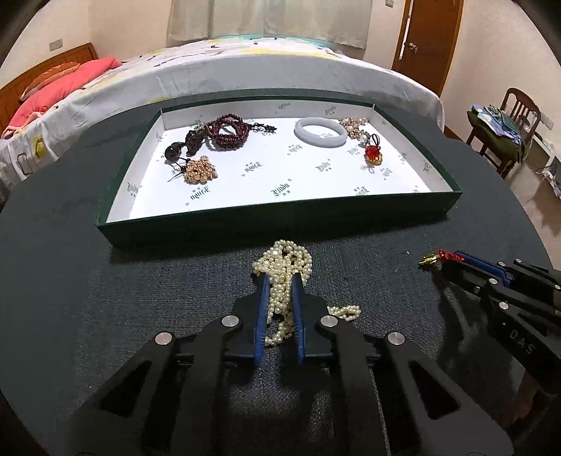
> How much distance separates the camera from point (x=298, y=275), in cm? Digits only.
11.8
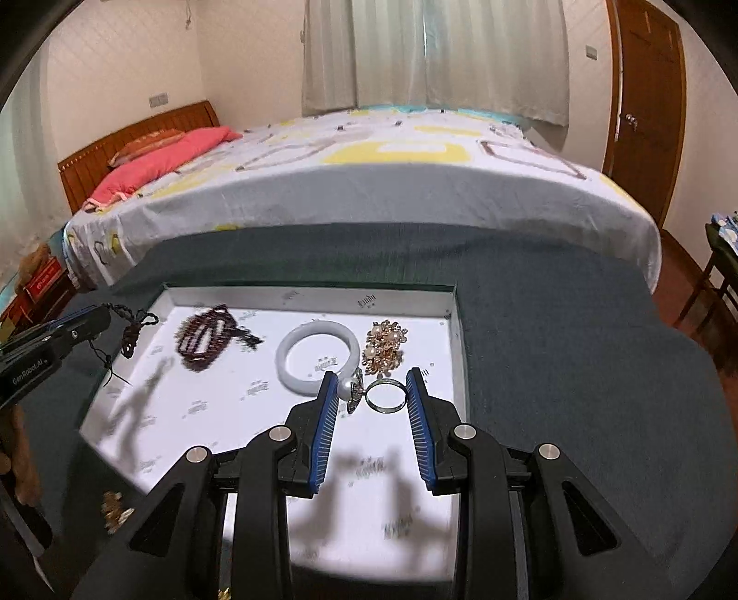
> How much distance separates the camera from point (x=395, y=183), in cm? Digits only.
39.8
